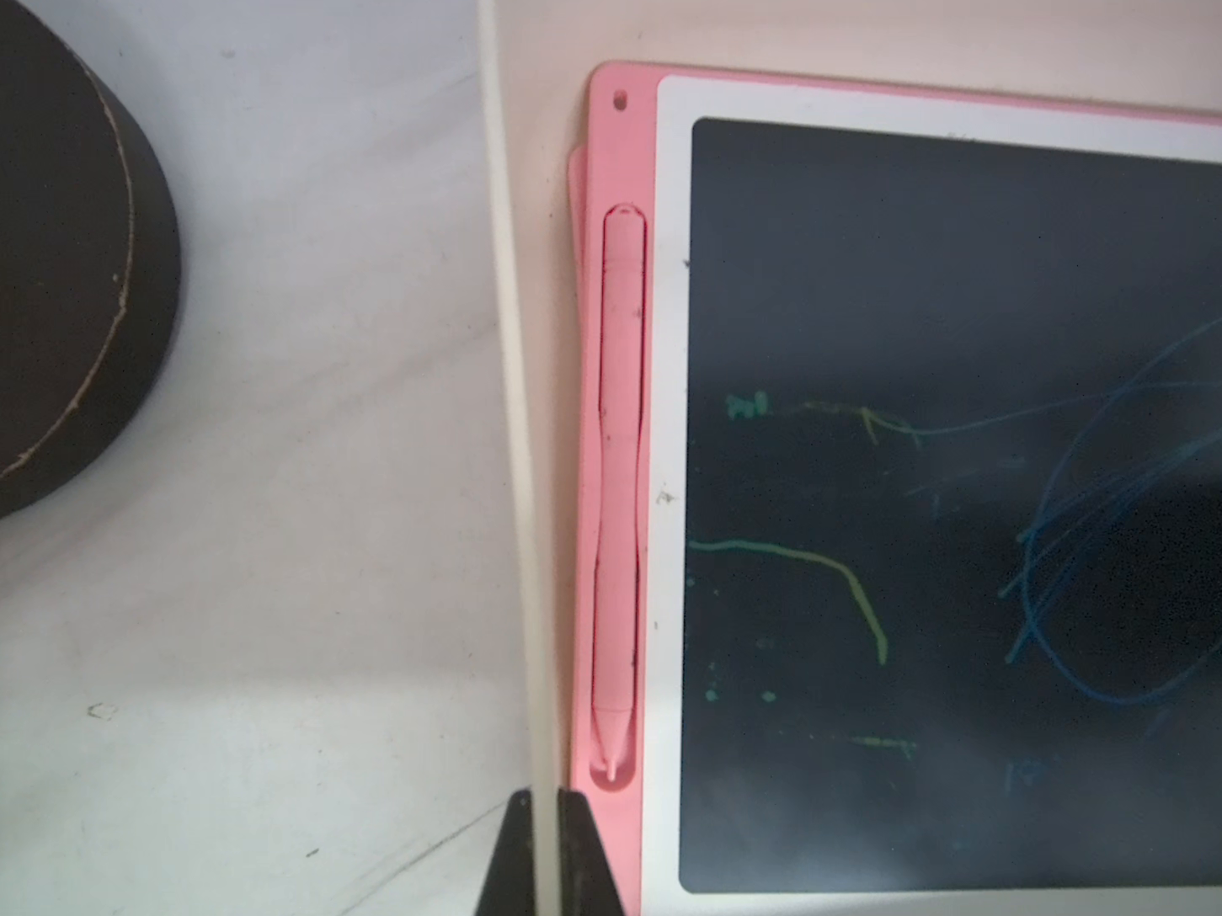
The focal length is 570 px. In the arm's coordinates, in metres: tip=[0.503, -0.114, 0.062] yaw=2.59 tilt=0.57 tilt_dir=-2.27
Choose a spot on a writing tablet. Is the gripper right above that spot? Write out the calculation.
Writing tablet: at (980, 492)
Where the gripper would land: (521, 734)
Error right in the image ≈ 0.101 m
Error up in the image ≈ 0.053 m
Image right, in the arm's axes = (cos(yaw), sin(yaw)) = (cos(2.59), sin(2.59)) = (-0.852, 0.524)
Image up, in the arm's axes = (-sin(yaw), cos(yaw)) = (-0.524, -0.852)
Move = error right * image right + error up * image up = 0.101 * (-0.852, 0.524) + 0.053 * (-0.524, -0.852) = (-0.114, 0.008) m
Goal = tip + move = (0.503, -0.114) + (-0.114, 0.008) = (0.389, -0.106) m
Length of the move = sqrt((-0.114)^2 + 0.008^2) = 0.114 m
Lined up (within 0.02 m)? 0.114 >= 0.02, so no
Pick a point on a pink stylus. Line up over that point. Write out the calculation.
Pink stylus: at (627, 226)
Where the gripper would land: (521, 734)
Error right in the image ≈ 0.021 m
Error up in the image ≈ 0.108 m
Image right, in the arm's axes = (cos(yaw), sin(yaw)) = (cos(2.59), sin(2.59)) = (-0.852, 0.524)
Image up, in the arm's axes = (-sin(yaw), cos(yaw)) = (-0.524, -0.852)
Move = error right * image right + error up * image up = 0.021 * (-0.852, 0.524) + 0.108 * (-0.524, -0.852) = (-0.074, -0.081) m
Goal = tip + move = (0.503, -0.114) + (-0.074, -0.081) = (0.429, -0.195) m
Length of the move = sqrt((-0.074)^2 + (-0.081)^2) = 0.110 m
Lined up to begin with (within 0.02 m)? 0.110 >= 0.02, so no
